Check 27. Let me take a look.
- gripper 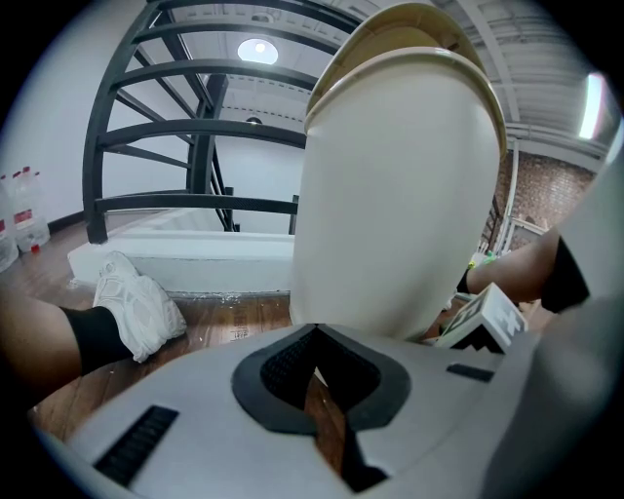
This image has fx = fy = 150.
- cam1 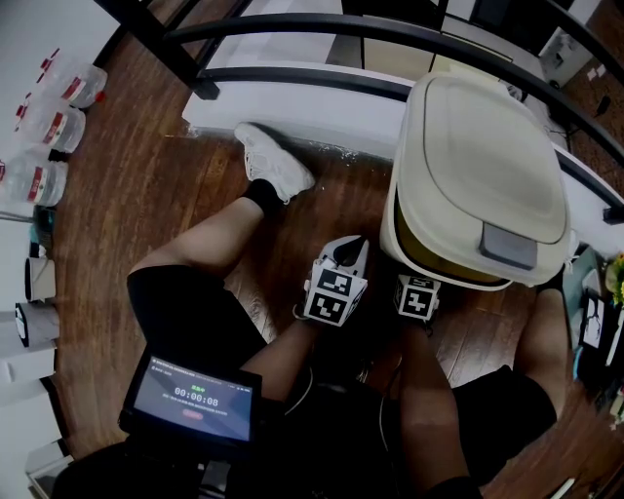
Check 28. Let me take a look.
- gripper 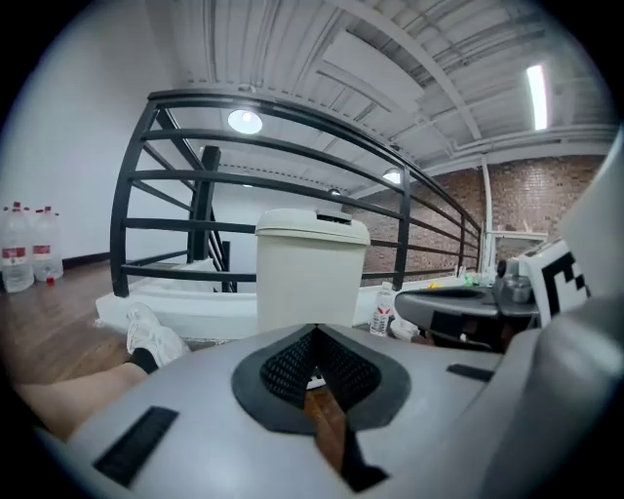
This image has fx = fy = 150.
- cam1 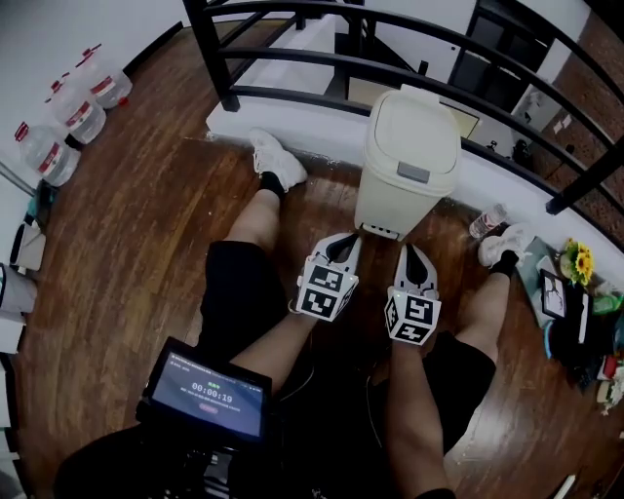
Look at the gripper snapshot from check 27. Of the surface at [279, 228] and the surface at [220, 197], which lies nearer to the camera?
The surface at [220, 197]

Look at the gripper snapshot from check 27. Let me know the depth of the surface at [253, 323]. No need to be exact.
About 10 inches

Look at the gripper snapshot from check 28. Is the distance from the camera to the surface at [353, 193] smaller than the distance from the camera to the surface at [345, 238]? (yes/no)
No

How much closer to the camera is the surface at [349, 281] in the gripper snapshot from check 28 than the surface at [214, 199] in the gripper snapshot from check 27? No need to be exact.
2 inches

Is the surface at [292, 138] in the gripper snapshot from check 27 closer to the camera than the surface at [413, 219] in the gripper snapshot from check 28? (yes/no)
Yes

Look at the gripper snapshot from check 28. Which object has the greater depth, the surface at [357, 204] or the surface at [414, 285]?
The surface at [414, 285]

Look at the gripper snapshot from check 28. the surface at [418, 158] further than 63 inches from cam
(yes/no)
Yes

